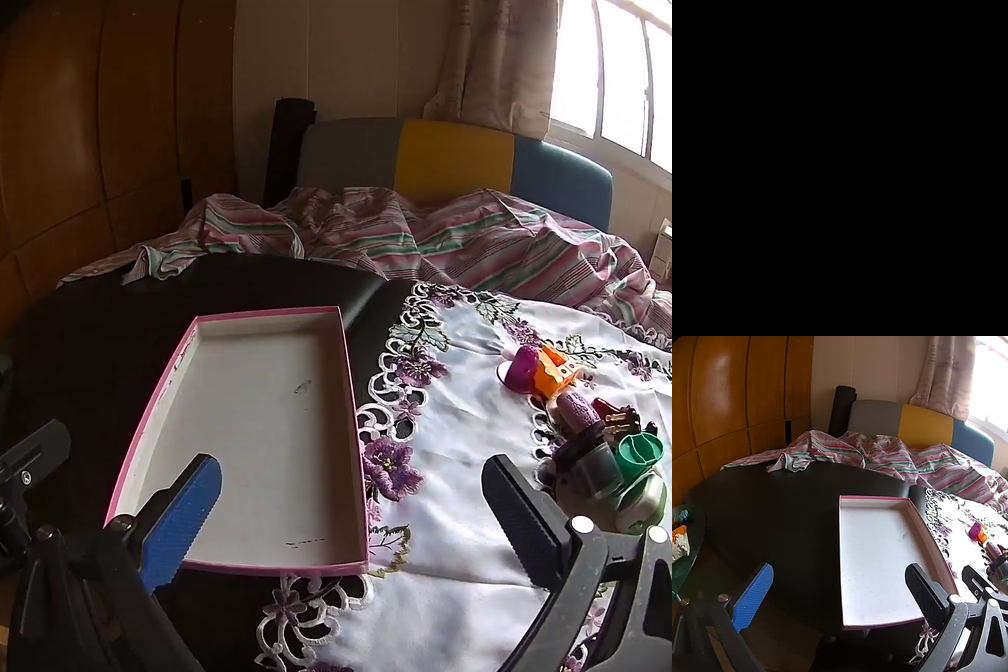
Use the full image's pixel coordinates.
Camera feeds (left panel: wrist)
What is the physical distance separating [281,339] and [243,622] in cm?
30.7

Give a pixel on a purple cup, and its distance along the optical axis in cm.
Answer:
(521,368), 31.7 cm

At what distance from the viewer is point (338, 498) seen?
0.213 m

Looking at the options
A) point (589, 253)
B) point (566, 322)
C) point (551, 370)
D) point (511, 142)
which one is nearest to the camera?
point (551, 370)

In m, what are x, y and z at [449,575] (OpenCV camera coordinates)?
(0.075, 0.159, 0.158)

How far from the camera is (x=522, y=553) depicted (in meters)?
0.061

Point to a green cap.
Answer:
(639, 449)

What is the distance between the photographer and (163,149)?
0.971 m

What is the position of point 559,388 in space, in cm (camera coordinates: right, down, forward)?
(26.6, 5.8, 30.6)

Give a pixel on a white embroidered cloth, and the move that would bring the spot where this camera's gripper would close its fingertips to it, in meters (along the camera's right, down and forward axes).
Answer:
[460, 414], offset (0.116, 0.029, 0.162)

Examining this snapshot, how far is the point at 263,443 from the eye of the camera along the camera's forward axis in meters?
0.257

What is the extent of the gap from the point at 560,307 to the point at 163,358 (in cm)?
62.5

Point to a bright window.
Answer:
[641,93]

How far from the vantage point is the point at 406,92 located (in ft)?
3.219

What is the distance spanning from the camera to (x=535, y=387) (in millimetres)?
316

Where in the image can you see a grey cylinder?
(595, 465)

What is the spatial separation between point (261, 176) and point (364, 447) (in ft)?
4.980

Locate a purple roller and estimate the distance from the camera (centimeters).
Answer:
(576, 411), 25.9 centimeters

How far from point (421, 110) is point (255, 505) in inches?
53.58

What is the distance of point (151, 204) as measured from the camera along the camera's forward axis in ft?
3.347

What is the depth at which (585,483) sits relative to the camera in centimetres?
18.8

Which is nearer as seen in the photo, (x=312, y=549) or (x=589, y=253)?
(x=312, y=549)

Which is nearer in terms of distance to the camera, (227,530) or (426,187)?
(227,530)
